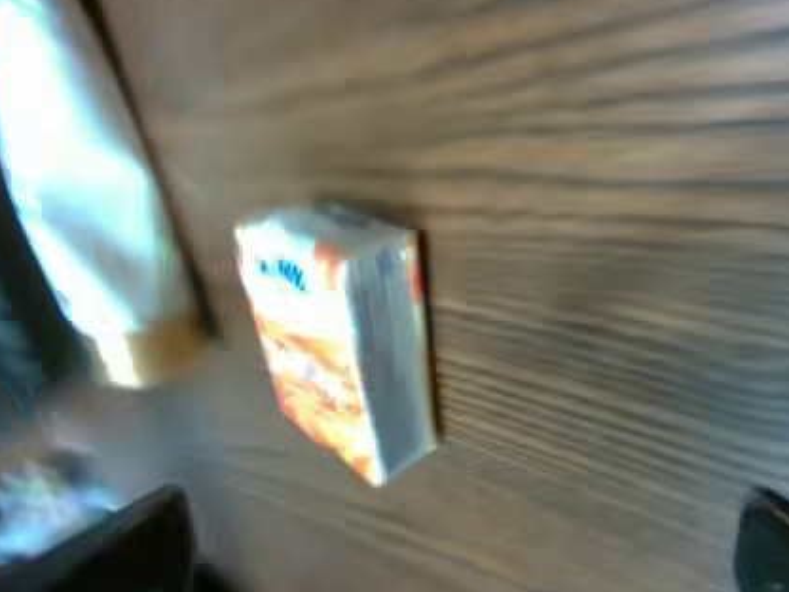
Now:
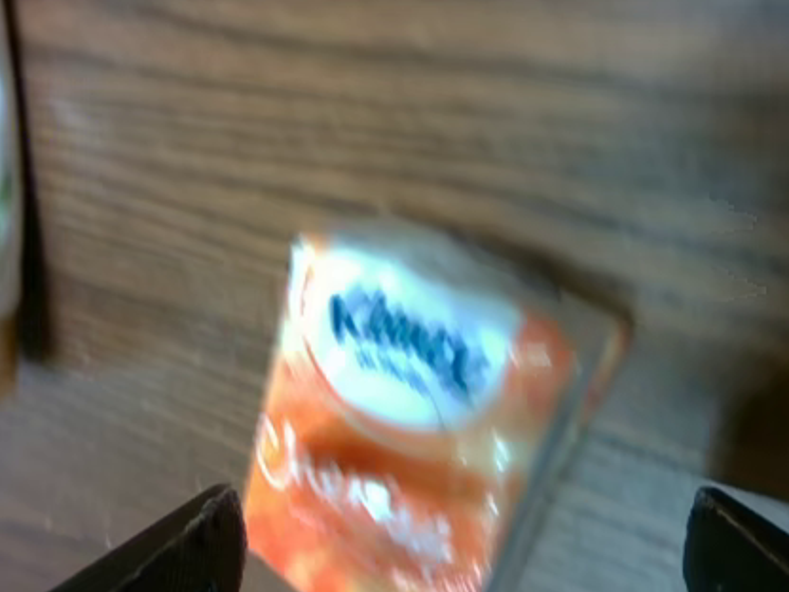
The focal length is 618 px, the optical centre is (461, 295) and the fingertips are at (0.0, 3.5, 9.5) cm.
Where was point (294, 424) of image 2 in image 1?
[266, 333]
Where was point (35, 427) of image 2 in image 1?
[227, 380]
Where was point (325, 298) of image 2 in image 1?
[252, 258]
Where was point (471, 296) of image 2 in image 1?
[297, 239]
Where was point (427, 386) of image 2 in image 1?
[296, 295]
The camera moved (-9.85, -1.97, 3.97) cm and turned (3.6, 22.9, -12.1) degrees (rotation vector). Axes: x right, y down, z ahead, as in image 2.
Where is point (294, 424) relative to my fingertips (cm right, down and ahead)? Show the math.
Same point in image 1: (266, 333)
Lens distortion: small
With the camera's turn undone = (266, 333) rotated by (-3.6, -22.9, 12.1) degrees = (-75, 304)
Disparity in x = -75 - 294 = -369 px
Pixels from centre = -75 - 461 = -536 px
Depth = (focal length * move right - pixels from centre * move ahead) / disparity = (618 * (-9.85) - (-536) * 3.97) / (-369) = (-6087.3 - (-2127.92)) / (-369) = -3959.38 / (-369) = 10.7 cm
Right of the camera = (x - centre x) * depth / focal length = (294 - 461) * 10.7 / 618 = -2.9 cm
Down from the camera = (y - centre y) * depth / focal length = (424 - 295) * 10.7 / 618 = 2.2 cm
Offset = (right, down, depth) - fingertips = (-2.9, 2.2, 10.7) - (0.0, 3.5, 9.5) = (-2.9, -1.3, 1.2) cm
Would the fingertips close on that exact spot? no
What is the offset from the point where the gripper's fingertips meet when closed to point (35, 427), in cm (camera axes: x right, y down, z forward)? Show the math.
Same point in image 1: (227, 380)
Lens distortion: small
With the camera's turn undone = (227, 380) rotated by (-3.6, -22.9, 12.1) degrees = (-155, 353)
Disparity in x = -155 - 35 = -190 px
Pixels from centre = -155 - 461 = -616 px
Depth = (focal length * move right - pixels from centre * move ahead) / disparity = (618 * (-9.85) - (-616) * 3.97) / (-190) = (-6087.3 - (-2445.52)) / (-190) = -3641.78 / (-190) = 19.2 cm
Right of the camera: about -13.4 cm
Down from the camera: about 4.2 cm
Offset = (right, down, depth) - fingertips = (-13.4, 4.2, 19.2) - (0.0, 3.5, 9.5) = (-13.4, 0.7, 9.7) cm
Would the fingertips close on that exact spot? no
